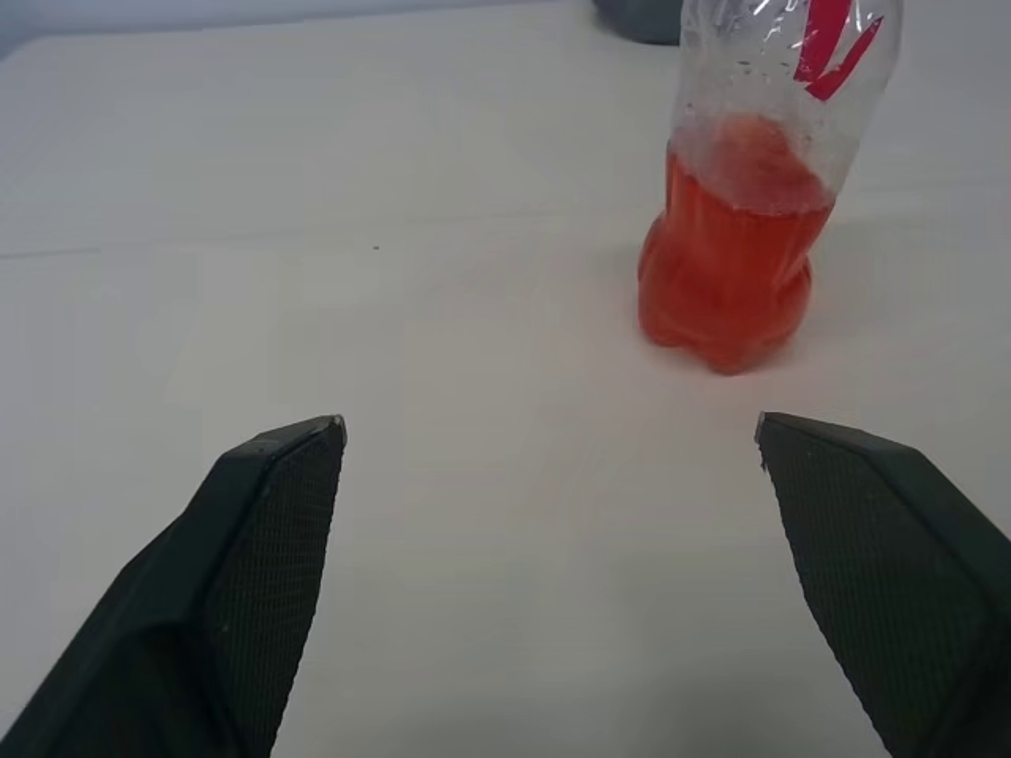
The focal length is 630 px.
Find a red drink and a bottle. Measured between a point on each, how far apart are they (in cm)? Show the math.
Red drink: pixel (724, 269), depth ≈ 19.9 cm
Bottle: pixel (784, 78), depth ≈ 16.1 cm
Offset across the image ≈ 4.4 cm
Depth offset = 19.9 − 16.1 = 3.8 cm
Distance = √(offset across the image² + depth offset²) = √(4.4² + 3.8²) = 5.8 cm
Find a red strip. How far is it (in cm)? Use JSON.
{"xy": [826, 86], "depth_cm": 16.0}
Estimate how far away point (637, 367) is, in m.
0.244
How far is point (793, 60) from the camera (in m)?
0.158
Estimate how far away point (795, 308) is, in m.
0.211
